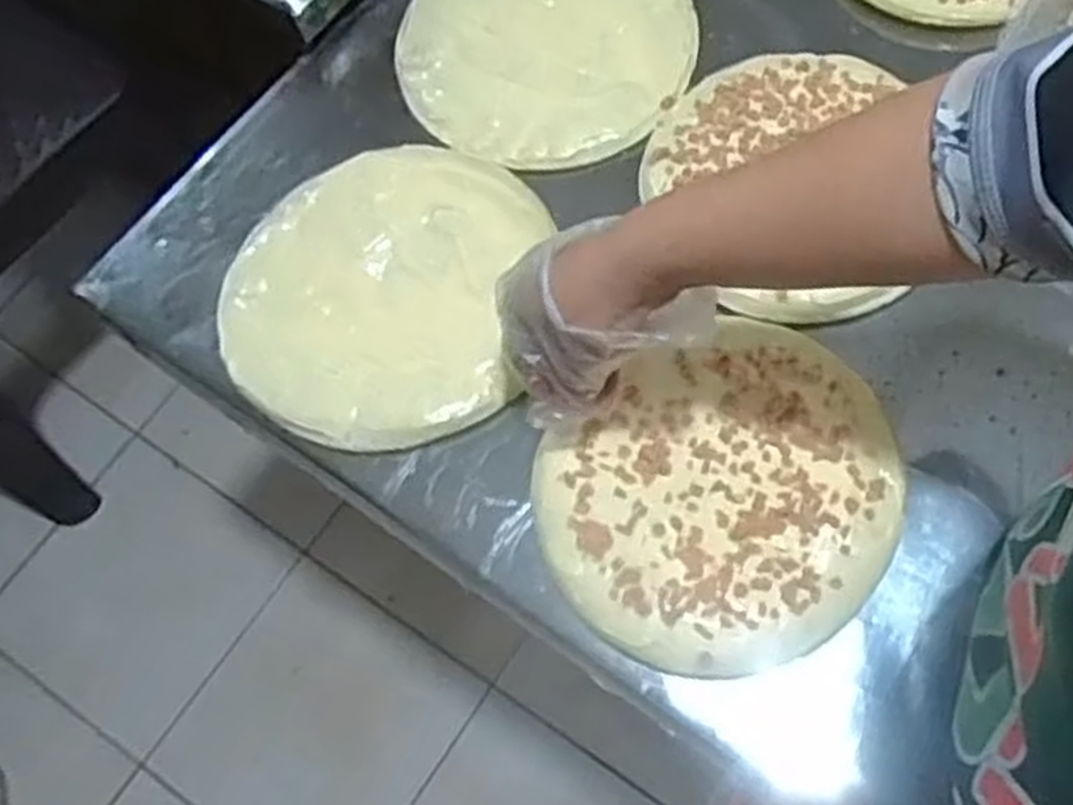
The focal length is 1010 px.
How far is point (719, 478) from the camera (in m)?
0.551
